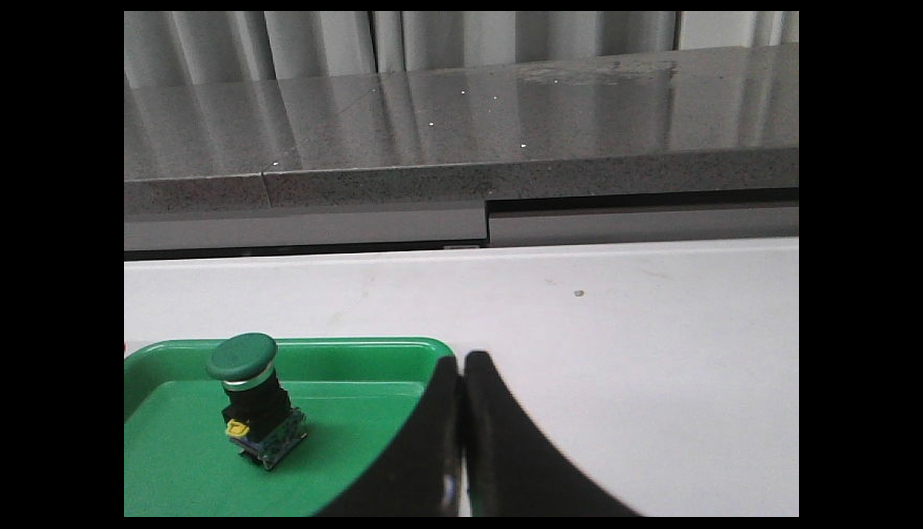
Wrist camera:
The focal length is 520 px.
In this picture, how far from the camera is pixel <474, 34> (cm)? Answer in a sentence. It's about 113 cm away.
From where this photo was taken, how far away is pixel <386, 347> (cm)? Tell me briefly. 38 cm or so.
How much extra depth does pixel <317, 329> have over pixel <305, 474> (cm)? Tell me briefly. 14 cm more distance.
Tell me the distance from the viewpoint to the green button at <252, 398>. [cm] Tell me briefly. 30 cm, roughly.
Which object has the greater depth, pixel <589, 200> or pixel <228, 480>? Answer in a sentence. I'd go with pixel <589, 200>.
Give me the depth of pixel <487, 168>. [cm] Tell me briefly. About 51 cm.
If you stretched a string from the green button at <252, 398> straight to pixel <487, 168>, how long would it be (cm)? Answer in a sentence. It's about 30 cm.
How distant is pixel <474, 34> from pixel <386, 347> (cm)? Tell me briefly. ~93 cm
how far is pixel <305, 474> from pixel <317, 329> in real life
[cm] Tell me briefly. Roughly 16 cm in a straight line.
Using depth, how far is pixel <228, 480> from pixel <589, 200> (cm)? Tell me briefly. roughly 40 cm
